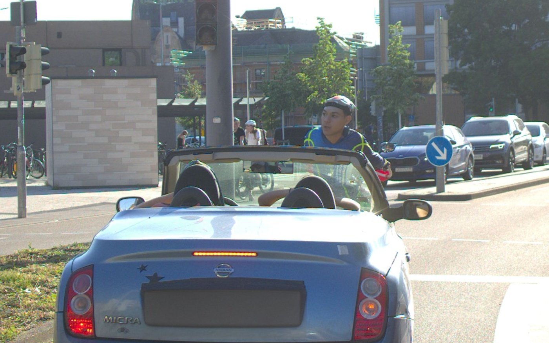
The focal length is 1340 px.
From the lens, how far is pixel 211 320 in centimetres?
592

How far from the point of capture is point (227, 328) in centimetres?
579

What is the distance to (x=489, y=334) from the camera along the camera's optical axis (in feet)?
32.8

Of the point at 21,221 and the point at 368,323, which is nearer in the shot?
the point at 368,323

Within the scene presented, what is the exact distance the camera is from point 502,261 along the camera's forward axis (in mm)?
15095

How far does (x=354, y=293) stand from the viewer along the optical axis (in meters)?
5.81

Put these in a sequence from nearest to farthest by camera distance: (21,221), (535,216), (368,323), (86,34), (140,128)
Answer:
(368,323) < (535,216) < (21,221) < (140,128) < (86,34)

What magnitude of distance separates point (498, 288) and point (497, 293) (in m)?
0.51

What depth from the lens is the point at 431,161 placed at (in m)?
31.8

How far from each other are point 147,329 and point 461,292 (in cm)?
705

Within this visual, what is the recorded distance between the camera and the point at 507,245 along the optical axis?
17.1 m

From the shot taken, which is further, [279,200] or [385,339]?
[279,200]

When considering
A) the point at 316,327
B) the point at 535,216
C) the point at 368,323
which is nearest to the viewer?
the point at 316,327

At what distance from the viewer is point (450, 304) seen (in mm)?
11621

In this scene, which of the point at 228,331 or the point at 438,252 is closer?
the point at 228,331

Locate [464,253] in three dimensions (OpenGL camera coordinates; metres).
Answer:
(2.28, -0.97, -16.07)

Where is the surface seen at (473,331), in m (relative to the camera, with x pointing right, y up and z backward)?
(1.50, -1.20, -10.14)

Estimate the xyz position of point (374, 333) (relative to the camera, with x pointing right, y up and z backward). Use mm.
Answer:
(426, -687, -5759)

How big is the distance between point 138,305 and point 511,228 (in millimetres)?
14350

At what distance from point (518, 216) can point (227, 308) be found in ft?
55.0

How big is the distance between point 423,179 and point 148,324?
26.6 meters

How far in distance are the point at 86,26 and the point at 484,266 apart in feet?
194

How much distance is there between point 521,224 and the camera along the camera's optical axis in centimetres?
2038
